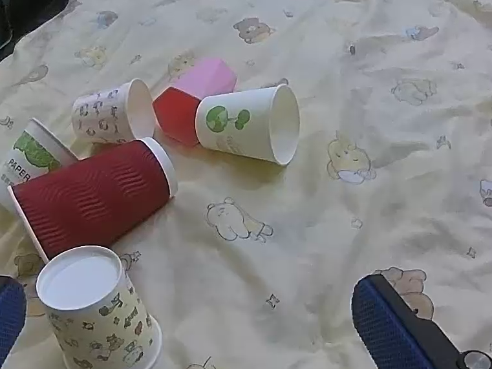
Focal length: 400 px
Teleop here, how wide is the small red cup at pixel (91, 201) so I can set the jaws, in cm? 7.1
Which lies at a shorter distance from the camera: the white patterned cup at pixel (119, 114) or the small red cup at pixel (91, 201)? small red cup
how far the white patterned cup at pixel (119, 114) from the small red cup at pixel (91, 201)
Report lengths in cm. 11.7
